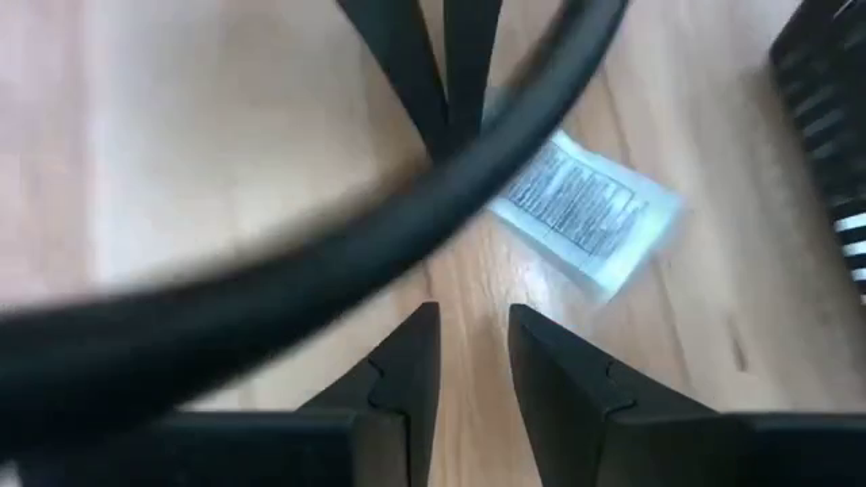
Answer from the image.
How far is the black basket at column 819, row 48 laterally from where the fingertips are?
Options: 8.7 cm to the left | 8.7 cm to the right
8.7 cm to the right
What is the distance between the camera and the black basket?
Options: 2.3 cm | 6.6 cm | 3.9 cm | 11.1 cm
11.1 cm
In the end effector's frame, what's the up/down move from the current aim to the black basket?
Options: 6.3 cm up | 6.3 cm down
6.3 cm up
